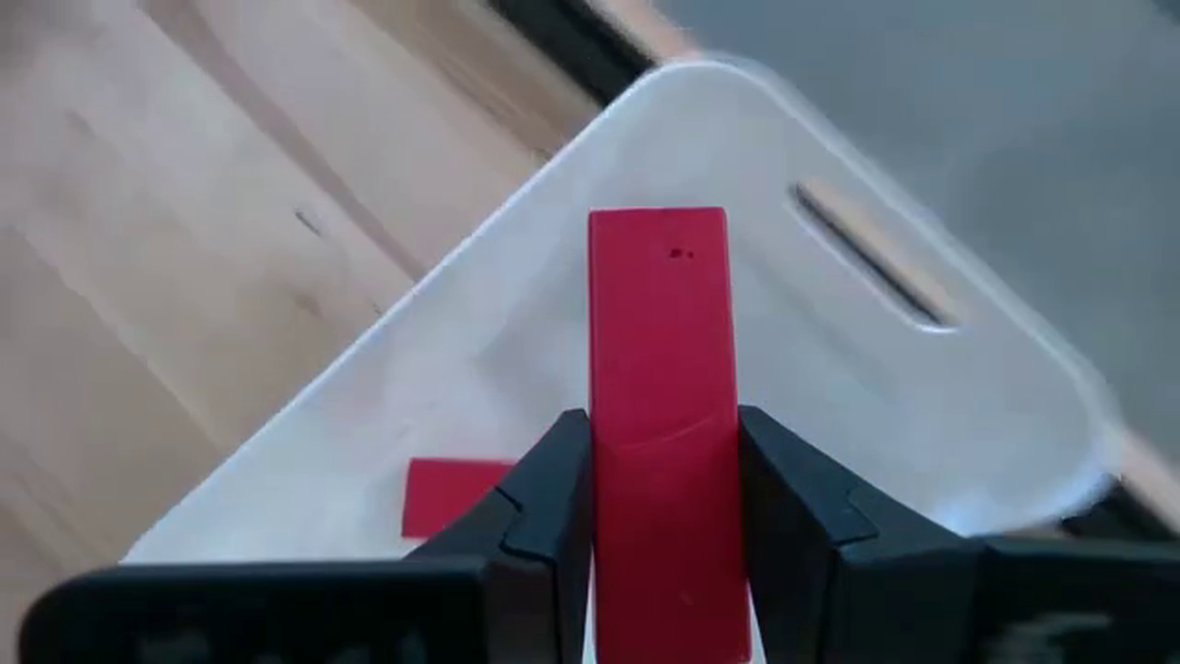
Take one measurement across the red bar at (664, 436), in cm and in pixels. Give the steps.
Real span ≈ 2.3 cm
Endpoints: (593, 439), (739, 434)
Apparent span = sqrt((739 - 593)^2 + (439 - 434)^2) = 146 px
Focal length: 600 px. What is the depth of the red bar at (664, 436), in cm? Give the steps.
Depth = focal length * real span / apparent span = 600 * 2.3 / 146 = 9.5 cm
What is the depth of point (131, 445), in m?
0.204
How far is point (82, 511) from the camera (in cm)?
20.1
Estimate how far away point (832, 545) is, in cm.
6.1
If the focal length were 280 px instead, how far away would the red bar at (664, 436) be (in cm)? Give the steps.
Depth = focal length * real span / apparent span = 280 * 2.3 / 146 = 4.4 cm
